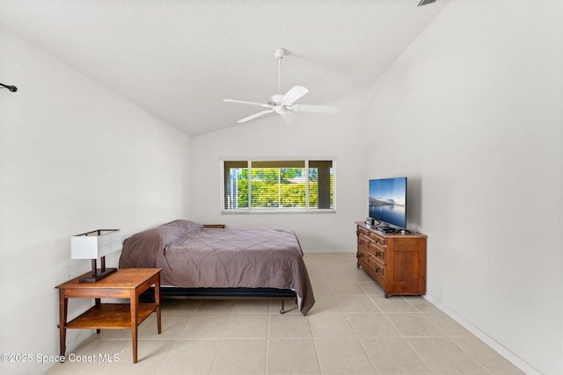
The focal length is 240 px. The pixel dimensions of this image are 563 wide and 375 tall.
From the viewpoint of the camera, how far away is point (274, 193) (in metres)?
5.39

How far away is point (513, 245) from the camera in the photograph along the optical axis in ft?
6.38

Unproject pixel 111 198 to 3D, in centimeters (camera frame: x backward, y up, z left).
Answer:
(-272, -13, 189)

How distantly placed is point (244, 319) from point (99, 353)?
4.21 feet

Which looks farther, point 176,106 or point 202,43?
point 176,106

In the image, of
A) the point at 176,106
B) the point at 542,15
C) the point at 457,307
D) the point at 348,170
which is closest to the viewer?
the point at 542,15

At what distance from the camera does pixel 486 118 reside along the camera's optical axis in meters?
2.18

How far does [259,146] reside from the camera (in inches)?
207

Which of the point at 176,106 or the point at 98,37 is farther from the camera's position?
the point at 176,106

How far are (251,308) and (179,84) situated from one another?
279 cm

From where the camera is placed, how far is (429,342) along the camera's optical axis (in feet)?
7.30

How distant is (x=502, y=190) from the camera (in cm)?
203

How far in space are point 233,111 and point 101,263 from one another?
2983 millimetres

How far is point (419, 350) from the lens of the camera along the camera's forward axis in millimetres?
2111

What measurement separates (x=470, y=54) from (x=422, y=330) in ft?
8.96

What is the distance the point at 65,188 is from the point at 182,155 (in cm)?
280

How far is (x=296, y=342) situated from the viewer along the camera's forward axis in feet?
7.32

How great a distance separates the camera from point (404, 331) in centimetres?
239

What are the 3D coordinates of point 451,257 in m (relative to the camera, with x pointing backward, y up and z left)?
(-2.64, -0.76, -1.83)

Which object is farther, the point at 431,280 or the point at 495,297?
the point at 431,280

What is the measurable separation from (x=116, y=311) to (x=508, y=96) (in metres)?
3.87

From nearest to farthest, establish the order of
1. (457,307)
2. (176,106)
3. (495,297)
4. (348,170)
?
1. (495,297)
2. (457,307)
3. (176,106)
4. (348,170)

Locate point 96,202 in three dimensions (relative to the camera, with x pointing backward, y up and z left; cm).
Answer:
(-248, -15, 188)
